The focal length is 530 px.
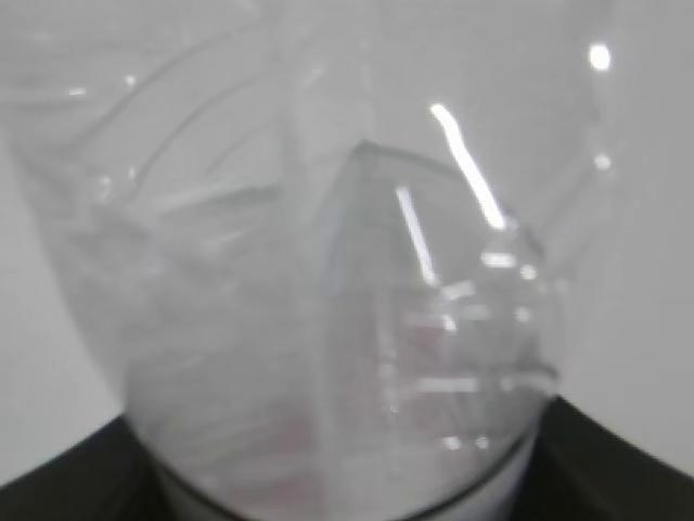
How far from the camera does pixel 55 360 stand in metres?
0.313

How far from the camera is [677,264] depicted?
29.0 centimetres

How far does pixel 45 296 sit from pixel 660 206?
1.157ft

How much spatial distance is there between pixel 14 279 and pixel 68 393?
0.084 m

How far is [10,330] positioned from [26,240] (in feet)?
0.159

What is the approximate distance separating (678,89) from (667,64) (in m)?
0.022

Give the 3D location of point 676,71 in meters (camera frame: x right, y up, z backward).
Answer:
(0.210, 0.109, -0.344)

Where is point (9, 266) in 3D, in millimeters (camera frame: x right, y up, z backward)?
(-175, -13, -277)

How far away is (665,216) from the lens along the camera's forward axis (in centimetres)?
30.0

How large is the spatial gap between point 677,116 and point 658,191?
56 mm

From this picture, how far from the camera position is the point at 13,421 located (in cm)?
27.7

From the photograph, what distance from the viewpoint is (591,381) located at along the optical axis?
0.276 m

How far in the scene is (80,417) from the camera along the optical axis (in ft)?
1.102

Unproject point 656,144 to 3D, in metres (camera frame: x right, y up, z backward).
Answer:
(0.184, 0.058, -0.322)

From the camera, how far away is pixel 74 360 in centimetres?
33.1

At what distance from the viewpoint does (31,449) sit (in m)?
0.289

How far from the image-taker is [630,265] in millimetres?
295

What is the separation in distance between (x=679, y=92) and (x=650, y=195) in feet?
0.261
